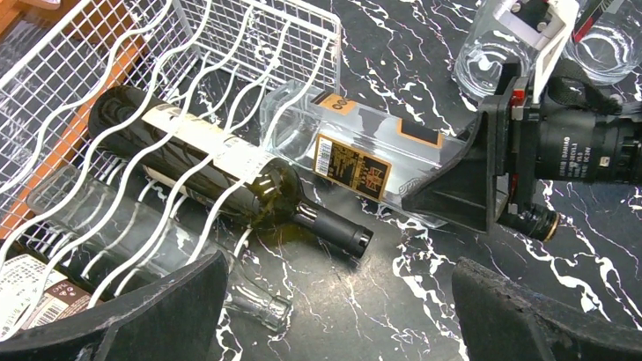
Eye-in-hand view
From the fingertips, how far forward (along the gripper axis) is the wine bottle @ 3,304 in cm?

~5 centimeters

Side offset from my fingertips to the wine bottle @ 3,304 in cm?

26 centimeters left

